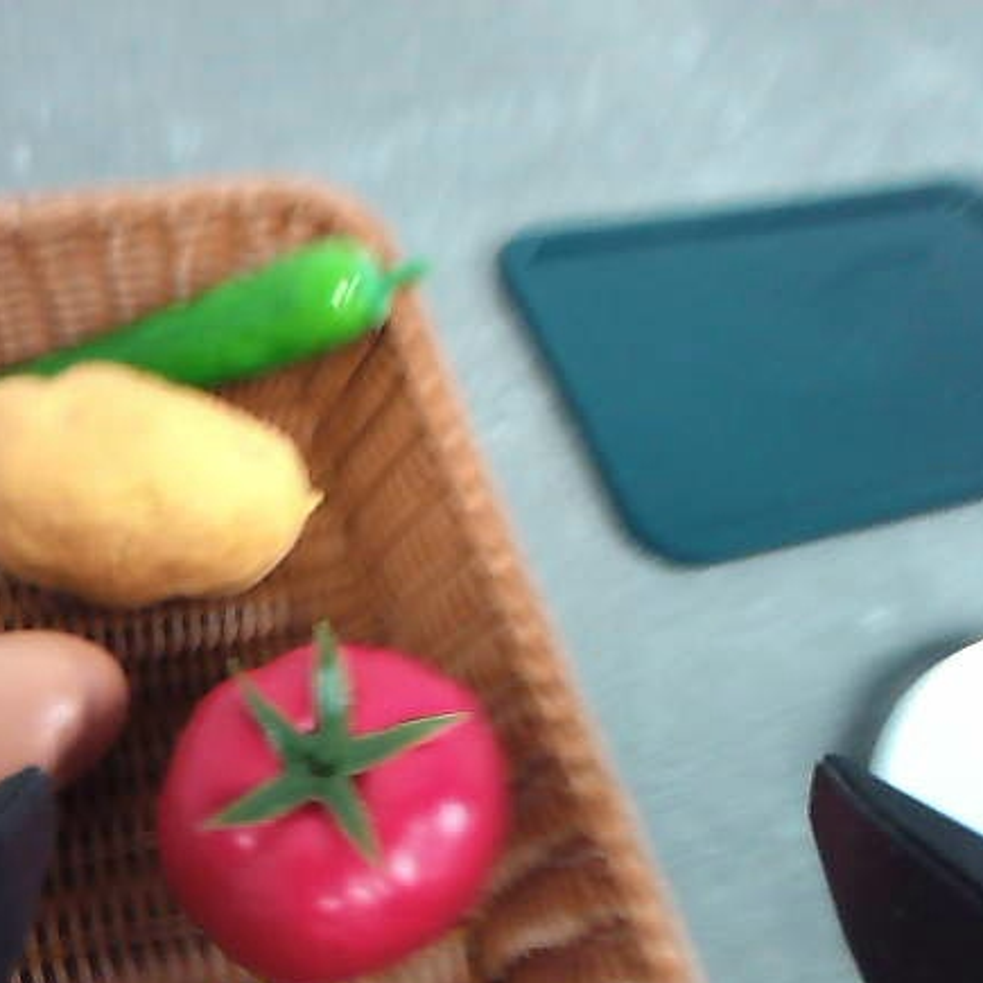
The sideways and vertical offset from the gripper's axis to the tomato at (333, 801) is 2 cm to the left and 6 cm down.
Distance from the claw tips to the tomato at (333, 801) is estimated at 10 cm.
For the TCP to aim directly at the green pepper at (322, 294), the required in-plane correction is 3 cm to the left and 3 cm up.
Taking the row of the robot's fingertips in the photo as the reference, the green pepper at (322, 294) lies above it.
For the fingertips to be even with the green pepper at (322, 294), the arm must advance 20 cm.
